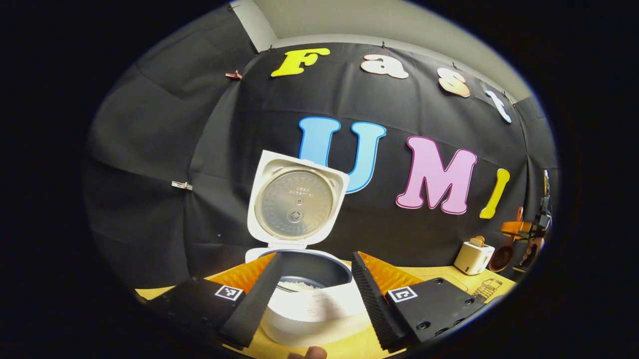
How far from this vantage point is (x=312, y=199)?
421 mm

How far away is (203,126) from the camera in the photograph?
573 millimetres

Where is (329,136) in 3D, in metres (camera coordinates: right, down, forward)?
(0.039, -0.199, 0.581)

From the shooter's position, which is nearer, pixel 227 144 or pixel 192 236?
pixel 192 236

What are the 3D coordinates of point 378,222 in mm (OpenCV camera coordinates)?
(229, 172, 567)

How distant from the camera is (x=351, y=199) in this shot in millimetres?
573

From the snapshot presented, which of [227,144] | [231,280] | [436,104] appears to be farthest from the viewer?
[227,144]

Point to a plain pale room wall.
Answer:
(380, 20)

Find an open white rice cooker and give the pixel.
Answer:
(309, 304)

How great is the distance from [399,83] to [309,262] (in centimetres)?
87.4

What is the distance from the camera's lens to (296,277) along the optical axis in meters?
0.388

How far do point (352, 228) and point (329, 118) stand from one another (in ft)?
1.632

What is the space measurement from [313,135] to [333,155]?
0.121 meters

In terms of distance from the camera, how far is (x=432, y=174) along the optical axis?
492mm

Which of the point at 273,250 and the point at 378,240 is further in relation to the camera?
the point at 378,240

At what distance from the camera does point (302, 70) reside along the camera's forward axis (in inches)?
24.93

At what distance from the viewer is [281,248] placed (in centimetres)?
39.6

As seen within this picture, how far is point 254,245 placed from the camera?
70.5 cm
